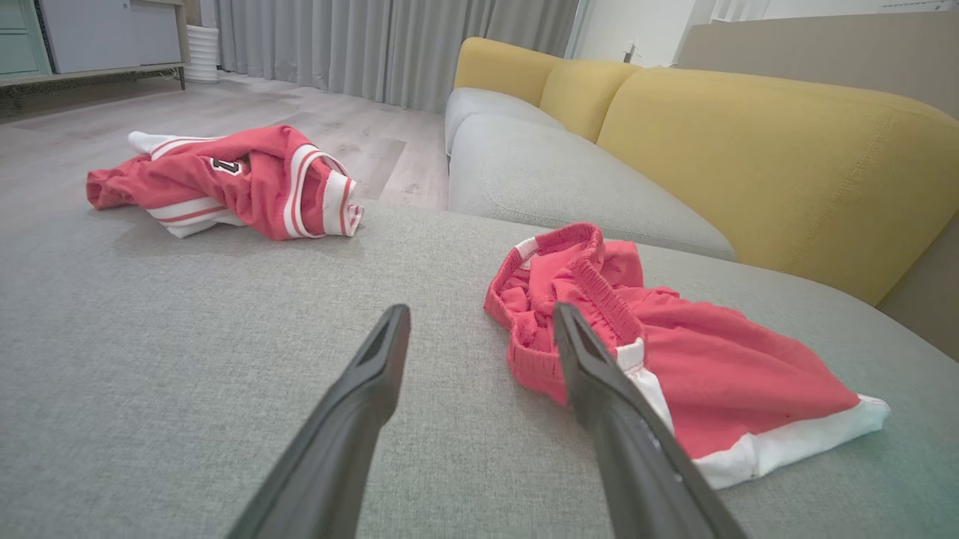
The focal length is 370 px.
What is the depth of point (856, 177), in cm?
60.0
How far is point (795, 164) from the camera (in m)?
0.689
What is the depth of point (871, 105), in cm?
59.9
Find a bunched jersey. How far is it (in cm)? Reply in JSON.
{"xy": [224, 184], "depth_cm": 27.1}
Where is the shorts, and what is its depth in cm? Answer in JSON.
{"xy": [673, 360], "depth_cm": 23.2}
